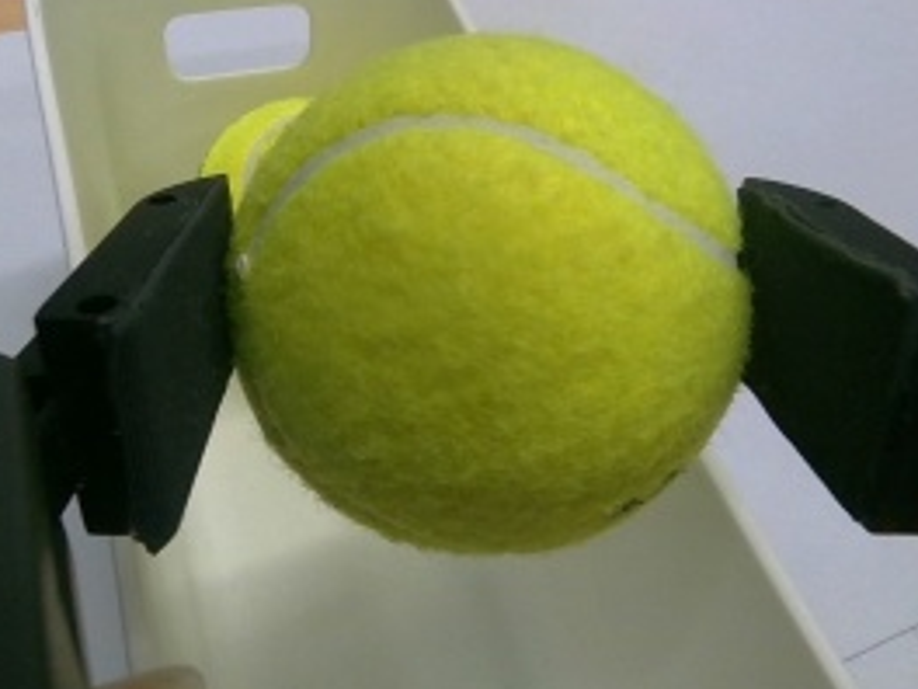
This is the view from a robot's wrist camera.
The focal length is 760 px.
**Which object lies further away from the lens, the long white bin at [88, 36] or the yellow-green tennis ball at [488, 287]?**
The long white bin

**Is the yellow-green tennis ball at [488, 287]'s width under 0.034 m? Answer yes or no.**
No

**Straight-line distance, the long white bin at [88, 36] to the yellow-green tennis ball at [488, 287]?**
About 0.156 m

